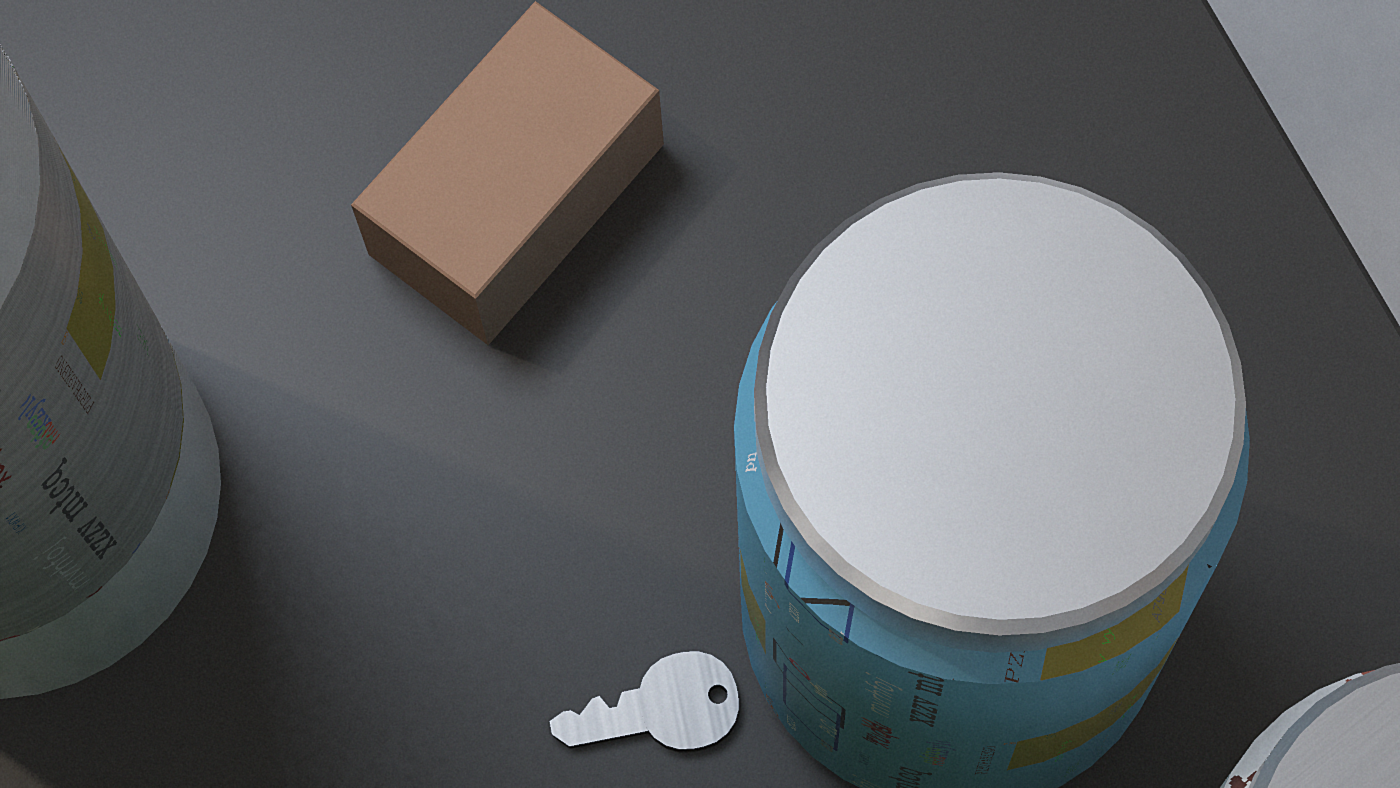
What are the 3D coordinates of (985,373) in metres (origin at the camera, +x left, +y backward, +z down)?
(-0.046, -0.456, -0.003)

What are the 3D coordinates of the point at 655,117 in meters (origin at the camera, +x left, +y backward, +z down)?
(0.009, -0.598, -0.058)

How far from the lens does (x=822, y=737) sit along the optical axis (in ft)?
1.77

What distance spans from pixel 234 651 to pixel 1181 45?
0.793 feet

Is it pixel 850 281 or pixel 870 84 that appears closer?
pixel 850 281

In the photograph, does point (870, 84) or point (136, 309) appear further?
point (870, 84)

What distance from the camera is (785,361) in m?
0.46

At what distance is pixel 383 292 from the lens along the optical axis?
1.985ft

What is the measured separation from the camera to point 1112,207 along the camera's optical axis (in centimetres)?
46.5

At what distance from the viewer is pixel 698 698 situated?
570mm

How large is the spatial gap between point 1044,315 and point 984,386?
0.62 inches

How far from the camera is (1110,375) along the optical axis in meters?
0.46

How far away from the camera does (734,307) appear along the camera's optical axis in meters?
0.60

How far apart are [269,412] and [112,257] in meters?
0.10

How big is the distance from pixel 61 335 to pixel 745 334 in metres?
0.18

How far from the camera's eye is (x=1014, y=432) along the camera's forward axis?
0.45m

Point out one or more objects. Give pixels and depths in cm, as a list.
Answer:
- jar (981, 481): 45.0 cm

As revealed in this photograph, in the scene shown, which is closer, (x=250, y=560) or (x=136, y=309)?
(x=136, y=309)
